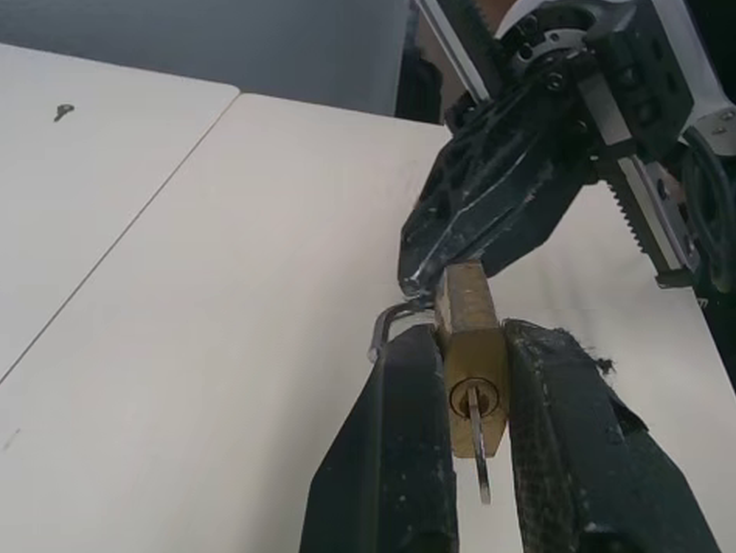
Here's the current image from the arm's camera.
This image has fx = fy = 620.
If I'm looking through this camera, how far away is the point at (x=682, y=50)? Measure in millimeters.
146 millimeters
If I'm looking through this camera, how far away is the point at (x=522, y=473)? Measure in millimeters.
80 millimeters
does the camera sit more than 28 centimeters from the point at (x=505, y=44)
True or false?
False
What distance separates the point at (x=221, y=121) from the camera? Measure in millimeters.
544 millimeters
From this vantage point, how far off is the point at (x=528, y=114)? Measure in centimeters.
15.0 centimeters
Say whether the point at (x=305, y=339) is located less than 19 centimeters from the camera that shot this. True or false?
False
